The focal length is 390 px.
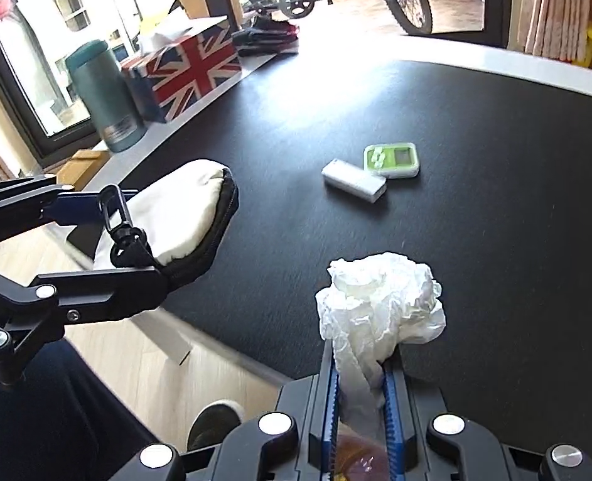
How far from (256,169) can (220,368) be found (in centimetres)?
51.0

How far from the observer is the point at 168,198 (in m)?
0.172

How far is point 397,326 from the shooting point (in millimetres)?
103

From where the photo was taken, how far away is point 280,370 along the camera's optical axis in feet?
0.755

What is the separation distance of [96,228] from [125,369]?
547mm

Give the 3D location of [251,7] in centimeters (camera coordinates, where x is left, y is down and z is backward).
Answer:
(23.0, -101.4, -146.7)

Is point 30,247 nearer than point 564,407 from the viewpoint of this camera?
No

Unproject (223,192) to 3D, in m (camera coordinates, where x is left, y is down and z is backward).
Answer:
(0.032, -0.021, -0.164)

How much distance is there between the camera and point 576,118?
327 mm

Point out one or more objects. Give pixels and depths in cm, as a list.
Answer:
- black table (546, 226): 24.8 cm
- small white roll (355, 180): 31.5 cm
- teal bottle (103, 94): 44.1 cm
- crumpled white tissue (380, 301): 10.7 cm
- green timer (392, 161): 32.5 cm
- Union Jack box (188, 66): 50.2 cm

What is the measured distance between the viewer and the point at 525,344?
19.6cm

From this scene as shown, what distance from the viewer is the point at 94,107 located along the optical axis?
17.64 inches

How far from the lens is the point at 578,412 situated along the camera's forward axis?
15.8cm

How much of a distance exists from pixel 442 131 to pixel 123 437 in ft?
1.443

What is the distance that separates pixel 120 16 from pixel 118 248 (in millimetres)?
3197

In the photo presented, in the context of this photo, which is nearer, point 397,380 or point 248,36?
point 397,380

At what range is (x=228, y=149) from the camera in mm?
417

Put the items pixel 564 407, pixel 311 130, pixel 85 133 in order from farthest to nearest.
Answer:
pixel 85 133
pixel 311 130
pixel 564 407
